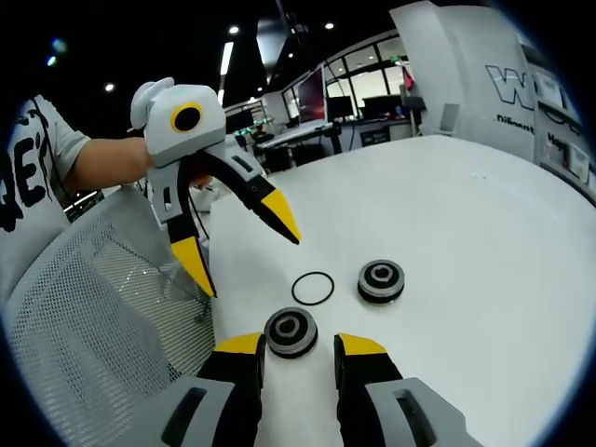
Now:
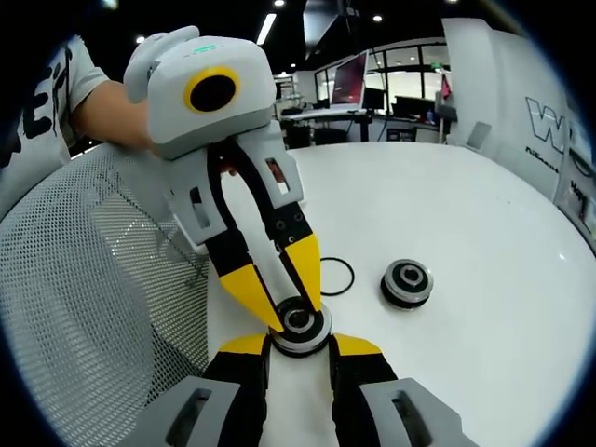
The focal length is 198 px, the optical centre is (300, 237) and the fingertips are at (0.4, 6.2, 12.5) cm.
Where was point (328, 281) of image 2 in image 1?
[311, 293]
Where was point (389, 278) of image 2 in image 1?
[362, 280]
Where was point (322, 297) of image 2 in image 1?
[305, 306]
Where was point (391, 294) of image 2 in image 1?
[366, 294]
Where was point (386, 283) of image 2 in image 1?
[360, 285]
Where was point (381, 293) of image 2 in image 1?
[358, 294]
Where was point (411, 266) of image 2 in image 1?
[380, 266]
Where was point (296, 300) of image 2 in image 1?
[284, 312]
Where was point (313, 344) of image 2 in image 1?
[302, 345]
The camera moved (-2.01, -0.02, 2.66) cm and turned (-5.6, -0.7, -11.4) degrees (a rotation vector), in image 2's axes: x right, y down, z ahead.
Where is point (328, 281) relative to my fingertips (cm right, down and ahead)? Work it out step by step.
Match in image 1: (311, 293)
Lens distortion: small
Corrected for the turn = (311, 293) rotated by (5.6, 0.7, 11.4) degrees = (304, 274)
Disparity in x = 304 − 328 = -24 px
Pixels from centre = 304 − 300 = 4 px
Depth = (focal length × move right − pixels from centre × move ahead) ÷ disparity = (198 × (-2.01) − 4 × 2.66) ÷ (-24) = (-397.98 − 10.64) ÷ (-24) = -408.62 ÷ (-24) = 17.0 cm
Right of the camera ≈ 2.5 cm
Down from the camera ≈ 3.9 cm
Offset = (right, down, depth) − fingertips = (2.5, 3.9, 17.0) − (0.4, 6.2, 12.5) = (2.1, -2.3, 4.5) cm
Between the fingers? no
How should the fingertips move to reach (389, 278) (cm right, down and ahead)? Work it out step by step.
Match in image 1: (362, 280)
Lens distortion: too large to triangulate
Estimated depth ≈ 13.7 cm
Right of the camera ≈ 6.8 cm
Down from the camera ≈ 3.2 cm
Offset = (right, down, depth) − fingertips = (6.8, 3.2, 13.7) − (0.4, 6.2, 12.5) = (6.4, -3.0, 1.2) cm
Between the fingers? no
